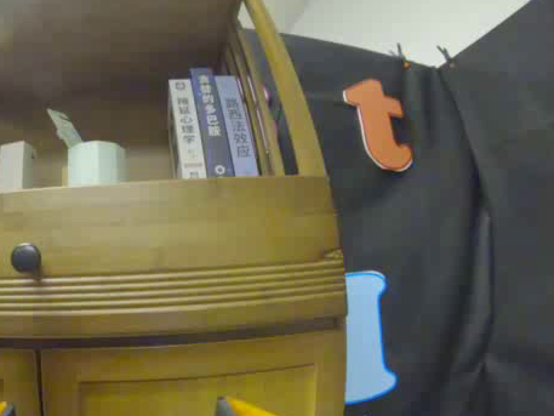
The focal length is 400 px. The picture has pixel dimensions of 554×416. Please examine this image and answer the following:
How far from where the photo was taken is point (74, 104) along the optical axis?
730mm

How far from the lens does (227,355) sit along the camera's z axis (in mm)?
298

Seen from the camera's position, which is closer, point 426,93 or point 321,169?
point 321,169

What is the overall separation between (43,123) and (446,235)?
0.997 meters

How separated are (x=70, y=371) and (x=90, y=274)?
9.3cm

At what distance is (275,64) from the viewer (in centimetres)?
49.8

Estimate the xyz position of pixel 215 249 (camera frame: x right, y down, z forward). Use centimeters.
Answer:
(-5.1, 3.8, 31.9)

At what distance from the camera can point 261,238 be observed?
0.336 metres

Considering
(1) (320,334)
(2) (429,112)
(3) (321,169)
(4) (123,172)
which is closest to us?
(1) (320,334)

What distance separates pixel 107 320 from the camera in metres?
0.268

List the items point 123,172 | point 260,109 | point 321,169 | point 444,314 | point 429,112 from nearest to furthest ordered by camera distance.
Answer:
point 321,169, point 123,172, point 260,109, point 444,314, point 429,112

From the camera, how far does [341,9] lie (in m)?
2.232

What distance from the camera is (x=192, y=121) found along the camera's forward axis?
1.966 feet

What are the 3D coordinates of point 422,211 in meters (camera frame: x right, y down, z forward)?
(0.378, 0.001, 0.954)

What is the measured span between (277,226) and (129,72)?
60.2 centimetres

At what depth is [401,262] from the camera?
88.9 centimetres

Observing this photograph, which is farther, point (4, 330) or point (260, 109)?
point (260, 109)

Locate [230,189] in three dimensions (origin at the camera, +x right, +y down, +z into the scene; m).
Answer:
(-0.040, -0.018, 0.345)

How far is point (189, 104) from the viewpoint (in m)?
0.612

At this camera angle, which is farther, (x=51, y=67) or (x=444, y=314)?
(x=444, y=314)

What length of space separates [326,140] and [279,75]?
1.507 feet

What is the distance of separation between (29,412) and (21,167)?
1.356 ft

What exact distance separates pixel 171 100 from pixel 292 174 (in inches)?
13.24
